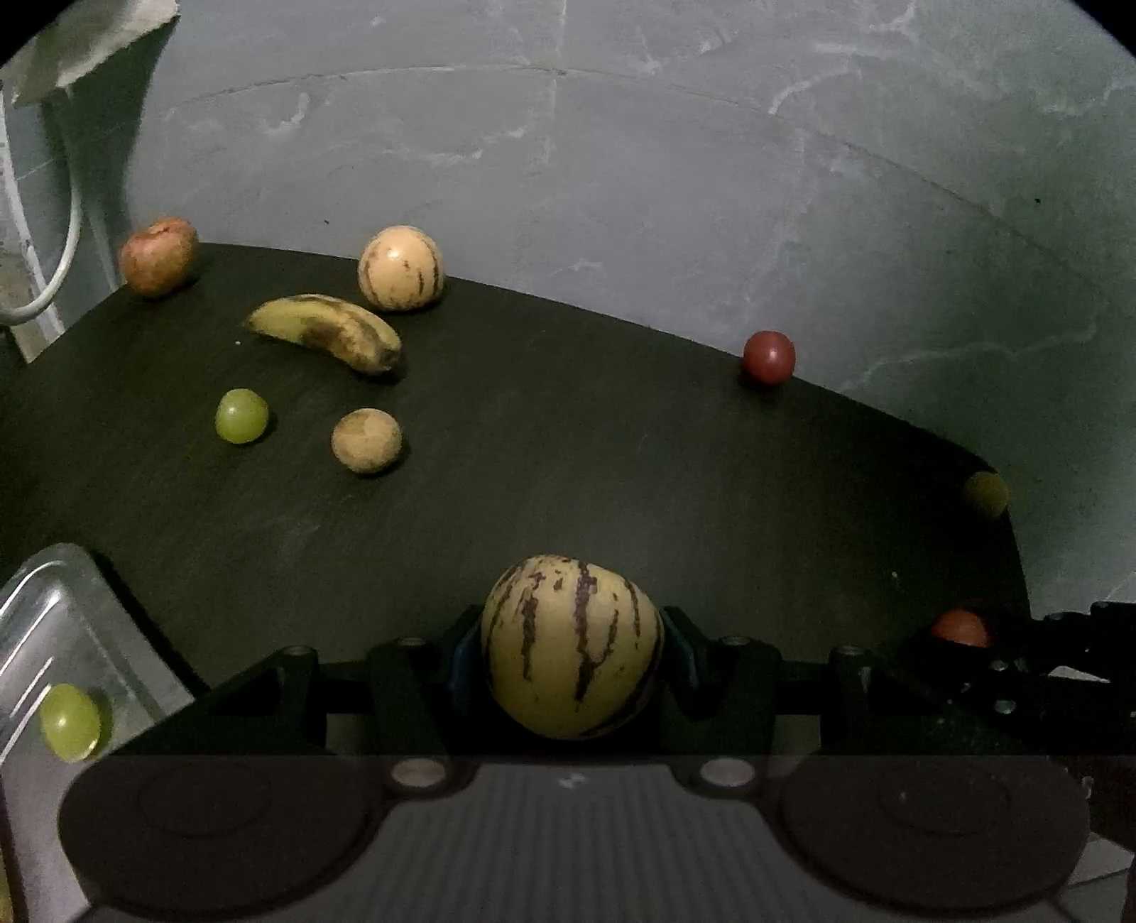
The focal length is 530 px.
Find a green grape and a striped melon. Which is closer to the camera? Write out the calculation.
Green grape: at (242, 412), depth ≈ 20.3 cm
Striped melon: at (569, 636), depth ≈ 12.0 cm
Comparison: 12.0 < 20.3
Answer: striped melon
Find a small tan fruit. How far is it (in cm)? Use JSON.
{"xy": [368, 437], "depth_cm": 19.5}
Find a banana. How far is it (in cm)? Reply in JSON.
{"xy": [341, 328], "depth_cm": 23.4}
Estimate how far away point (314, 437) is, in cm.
22.3
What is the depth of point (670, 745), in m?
0.157
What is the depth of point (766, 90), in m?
0.191
